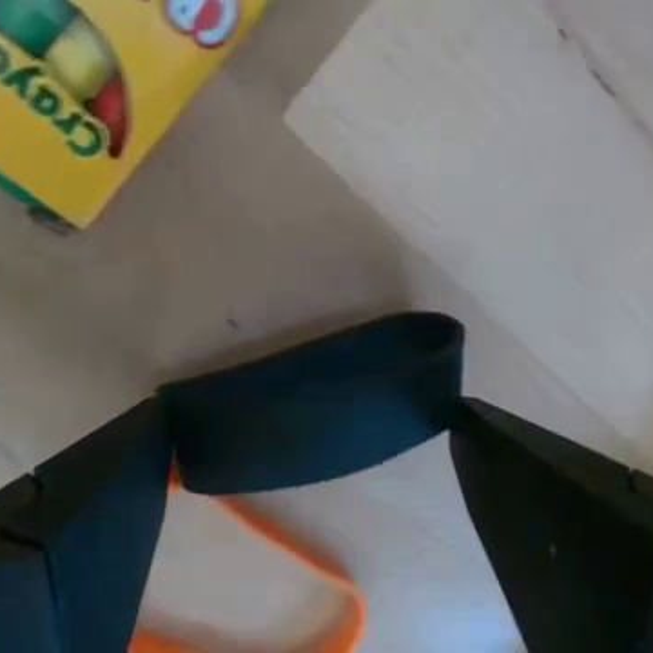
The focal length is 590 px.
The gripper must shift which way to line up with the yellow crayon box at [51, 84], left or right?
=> The lateral correction needed for the yellow crayon box at [51, 84] is to the left.
